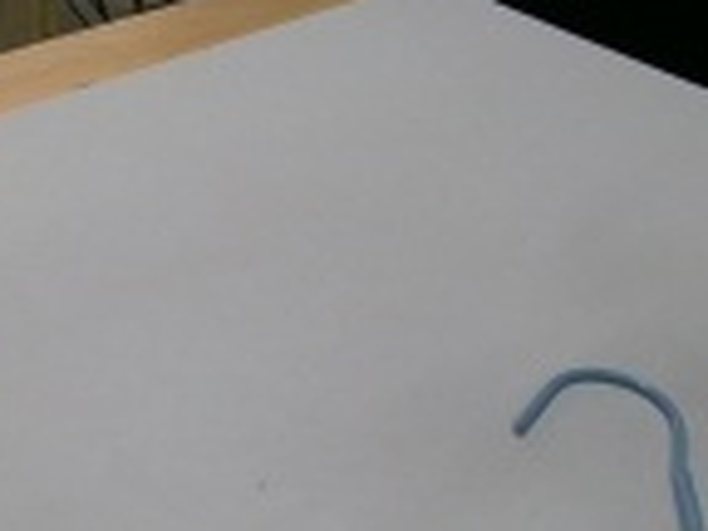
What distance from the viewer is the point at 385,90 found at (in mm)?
578

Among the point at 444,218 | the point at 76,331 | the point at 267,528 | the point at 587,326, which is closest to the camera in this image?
the point at 267,528

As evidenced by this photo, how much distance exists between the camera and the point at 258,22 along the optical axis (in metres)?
0.665

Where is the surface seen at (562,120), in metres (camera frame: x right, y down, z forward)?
(0.102, -0.071, 0.574)

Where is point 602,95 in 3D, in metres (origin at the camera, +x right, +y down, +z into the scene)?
(0.128, -0.088, 0.605)

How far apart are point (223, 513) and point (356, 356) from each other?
93 millimetres

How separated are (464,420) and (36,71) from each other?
336 mm

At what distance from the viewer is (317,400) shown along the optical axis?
0.369 metres

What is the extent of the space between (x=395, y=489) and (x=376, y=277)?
0.117 m

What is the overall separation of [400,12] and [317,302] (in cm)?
30.5

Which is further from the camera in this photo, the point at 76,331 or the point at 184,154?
the point at 184,154

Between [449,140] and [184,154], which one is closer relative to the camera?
[184,154]

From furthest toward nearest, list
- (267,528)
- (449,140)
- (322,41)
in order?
(322,41), (449,140), (267,528)

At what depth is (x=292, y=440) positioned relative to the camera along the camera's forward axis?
35.0 cm

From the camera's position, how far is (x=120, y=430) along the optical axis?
0.342 metres

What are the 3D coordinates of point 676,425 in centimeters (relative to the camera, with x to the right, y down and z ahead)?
(10.9, 5.6, 38.5)

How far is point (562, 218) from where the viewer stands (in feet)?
1.619

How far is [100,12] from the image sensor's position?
1760 millimetres

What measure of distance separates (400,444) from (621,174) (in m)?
0.228

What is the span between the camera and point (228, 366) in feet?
1.237

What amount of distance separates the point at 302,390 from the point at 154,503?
2.93 inches

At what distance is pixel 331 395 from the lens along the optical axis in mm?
372
